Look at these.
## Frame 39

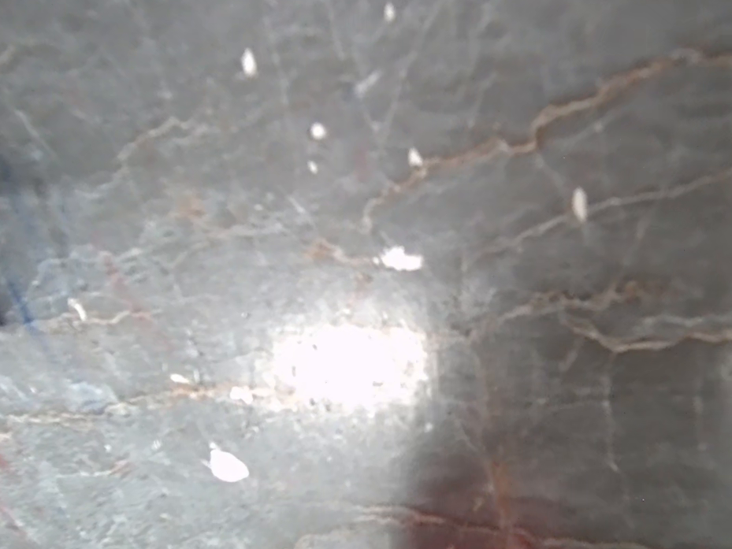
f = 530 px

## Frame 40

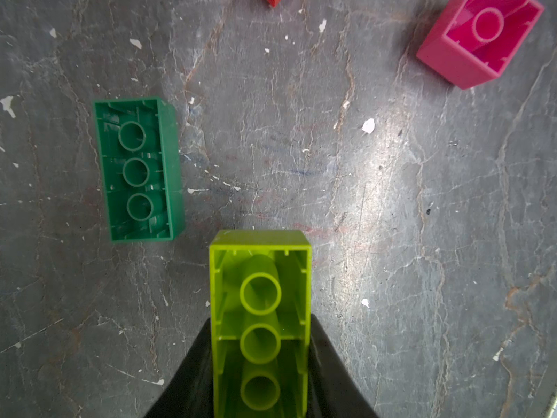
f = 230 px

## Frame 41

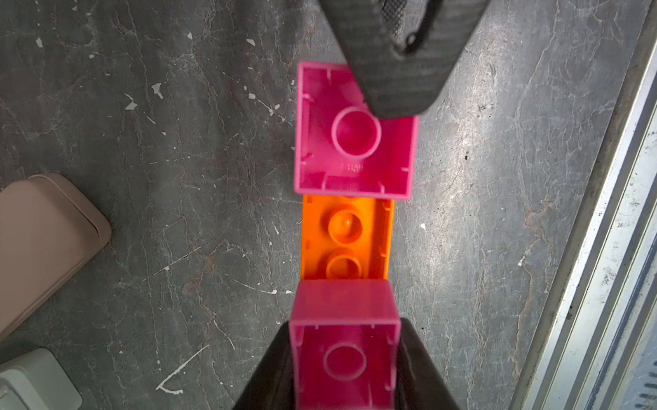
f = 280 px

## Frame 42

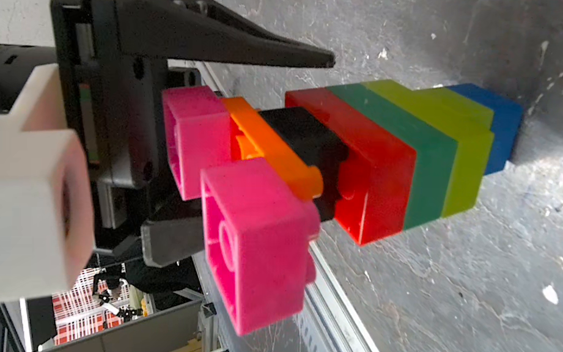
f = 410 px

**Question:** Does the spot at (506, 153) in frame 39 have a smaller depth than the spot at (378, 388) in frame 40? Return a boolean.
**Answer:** true

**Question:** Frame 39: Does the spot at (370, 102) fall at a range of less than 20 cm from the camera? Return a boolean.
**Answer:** true

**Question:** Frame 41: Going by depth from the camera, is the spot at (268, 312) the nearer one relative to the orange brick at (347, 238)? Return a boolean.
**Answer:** false

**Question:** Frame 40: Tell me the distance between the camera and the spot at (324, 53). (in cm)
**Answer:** 12.4 cm

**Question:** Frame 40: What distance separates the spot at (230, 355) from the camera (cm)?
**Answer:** 7.4 cm

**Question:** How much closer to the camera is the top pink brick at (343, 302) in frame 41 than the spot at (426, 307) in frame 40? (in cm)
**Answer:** 6.8 cm

